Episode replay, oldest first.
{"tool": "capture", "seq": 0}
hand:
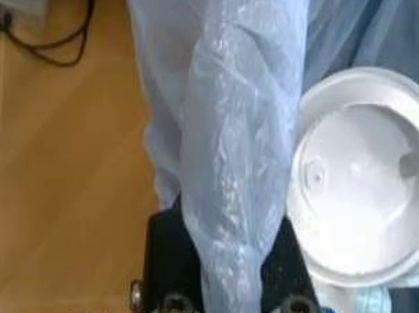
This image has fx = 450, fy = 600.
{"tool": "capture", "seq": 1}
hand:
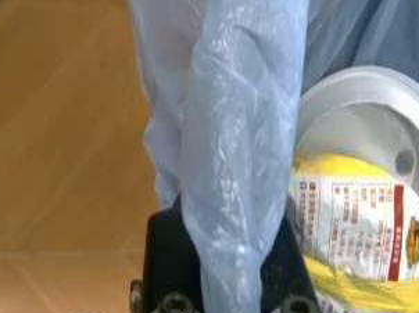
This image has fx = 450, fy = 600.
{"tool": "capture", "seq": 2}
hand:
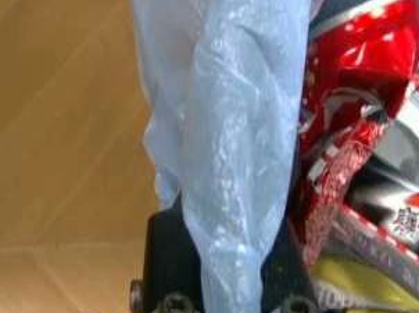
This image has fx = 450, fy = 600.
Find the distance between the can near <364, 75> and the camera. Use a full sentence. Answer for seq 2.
Along the camera's viewing axis, the can near <364, 75> is 14.4 centimeters out.

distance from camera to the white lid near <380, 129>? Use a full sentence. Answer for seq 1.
The white lid near <380, 129> appears at a camera distance of 20.8 centimeters.

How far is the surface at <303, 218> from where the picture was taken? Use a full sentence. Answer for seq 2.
Seen from the camera, the surface at <303, 218> lies at a depth of 15.9 centimeters.

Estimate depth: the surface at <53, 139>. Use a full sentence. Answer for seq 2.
The range from the camera to the surface at <53, 139> is 77.0 centimeters.

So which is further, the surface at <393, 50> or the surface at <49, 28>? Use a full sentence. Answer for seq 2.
Of the surface at <393, 50> and the surface at <49, 28>, the one sitting further away is the surface at <49, 28>.

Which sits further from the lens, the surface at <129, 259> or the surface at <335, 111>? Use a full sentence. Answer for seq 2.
Between the surface at <335, 111> and the surface at <129, 259>, the object deeper in the scene is the surface at <129, 259>.

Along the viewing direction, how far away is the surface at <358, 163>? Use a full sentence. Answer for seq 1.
Relative to the camera, the surface at <358, 163> sits at a depth of 19.1 centimeters.

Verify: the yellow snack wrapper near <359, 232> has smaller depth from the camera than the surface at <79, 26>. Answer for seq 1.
yes

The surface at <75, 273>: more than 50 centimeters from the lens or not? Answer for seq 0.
yes

